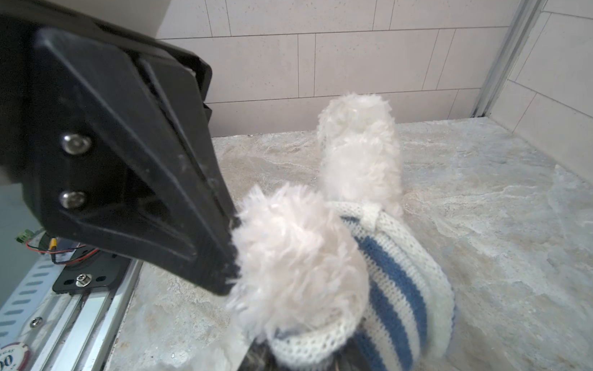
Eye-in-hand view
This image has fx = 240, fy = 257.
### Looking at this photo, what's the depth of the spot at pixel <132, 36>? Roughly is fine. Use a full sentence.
The spot at pixel <132, 36> sits 10 cm from the camera.

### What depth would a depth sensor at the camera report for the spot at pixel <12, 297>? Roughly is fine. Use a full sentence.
The distance from the camera to the spot at pixel <12, 297> is 28 cm.

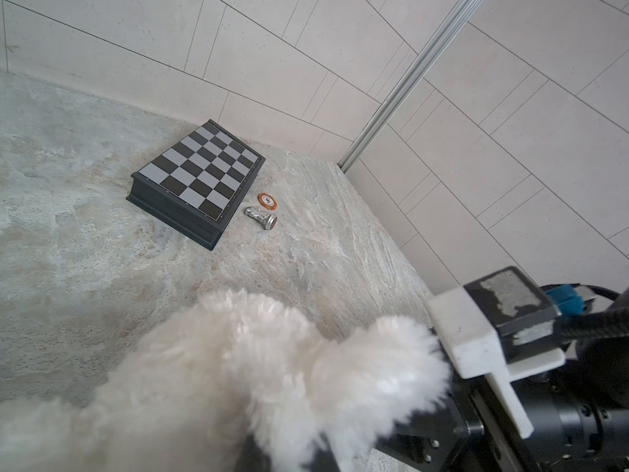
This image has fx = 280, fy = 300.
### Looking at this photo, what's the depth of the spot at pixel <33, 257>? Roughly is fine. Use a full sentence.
The spot at pixel <33, 257> sits 24 cm from the camera.

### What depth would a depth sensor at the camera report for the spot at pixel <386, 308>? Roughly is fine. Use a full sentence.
The distance from the camera to the spot at pixel <386, 308> is 56 cm.

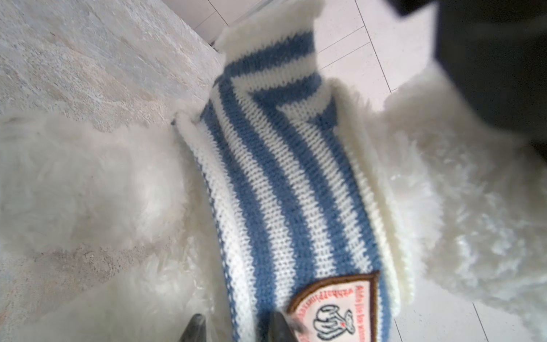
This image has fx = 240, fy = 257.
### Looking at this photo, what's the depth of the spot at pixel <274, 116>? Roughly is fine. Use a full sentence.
The spot at pixel <274, 116> sits 10 cm from the camera.

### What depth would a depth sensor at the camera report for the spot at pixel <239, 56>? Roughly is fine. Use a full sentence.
The distance from the camera to the spot at pixel <239, 56> is 10 cm.

